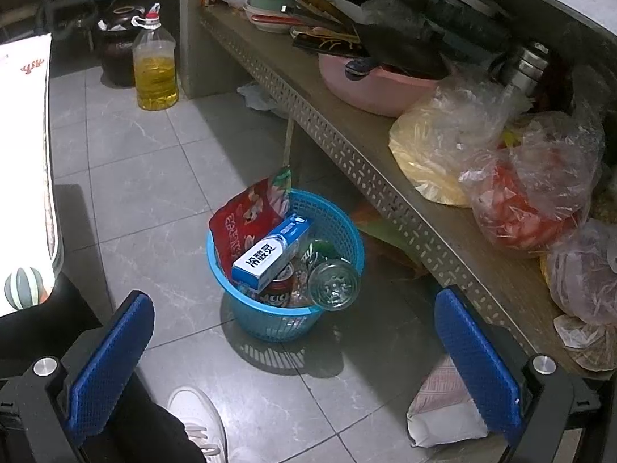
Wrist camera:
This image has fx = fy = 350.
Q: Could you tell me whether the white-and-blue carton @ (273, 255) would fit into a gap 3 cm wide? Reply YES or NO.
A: NO.
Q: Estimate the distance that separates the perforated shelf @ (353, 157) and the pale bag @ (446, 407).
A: 44.2 cm.
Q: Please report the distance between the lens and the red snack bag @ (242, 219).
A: 54.4 cm.
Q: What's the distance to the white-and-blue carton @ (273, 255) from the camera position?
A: 53.2 cm.
